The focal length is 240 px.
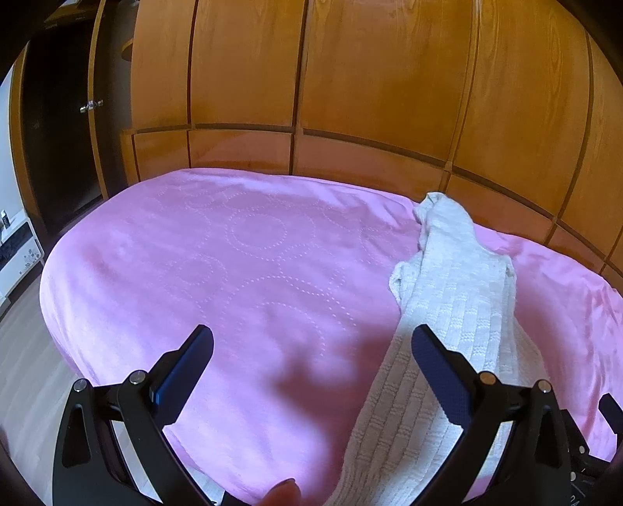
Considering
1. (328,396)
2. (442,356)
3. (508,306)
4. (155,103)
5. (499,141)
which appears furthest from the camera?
(155,103)

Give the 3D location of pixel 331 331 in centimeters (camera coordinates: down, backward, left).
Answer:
(8.6, -29.6, -2.4)

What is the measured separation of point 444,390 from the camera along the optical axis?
0.237 feet

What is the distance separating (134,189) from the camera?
53.0 centimetres

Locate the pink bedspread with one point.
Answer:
[234, 273]

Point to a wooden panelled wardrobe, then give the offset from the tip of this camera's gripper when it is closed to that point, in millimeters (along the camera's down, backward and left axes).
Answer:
[351,97], offset (-425, -337, -90)

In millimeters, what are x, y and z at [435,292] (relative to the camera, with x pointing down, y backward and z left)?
(39, -294, -165)

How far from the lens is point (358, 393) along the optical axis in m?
0.235

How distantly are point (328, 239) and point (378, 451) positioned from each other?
34.6 centimetres

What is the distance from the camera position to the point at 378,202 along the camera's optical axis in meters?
0.533

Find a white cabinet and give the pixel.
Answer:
[16,249]

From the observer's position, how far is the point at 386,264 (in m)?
0.397

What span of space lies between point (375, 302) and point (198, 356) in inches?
11.22

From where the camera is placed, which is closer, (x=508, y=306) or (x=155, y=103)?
(x=508, y=306)

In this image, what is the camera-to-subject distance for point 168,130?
0.667m

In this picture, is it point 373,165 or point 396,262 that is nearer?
point 396,262

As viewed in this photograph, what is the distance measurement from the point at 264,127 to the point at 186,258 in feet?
1.429

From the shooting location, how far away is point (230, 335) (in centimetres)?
27.2

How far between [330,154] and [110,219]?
58.3cm

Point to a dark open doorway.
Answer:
(58, 148)

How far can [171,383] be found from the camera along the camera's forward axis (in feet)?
0.213
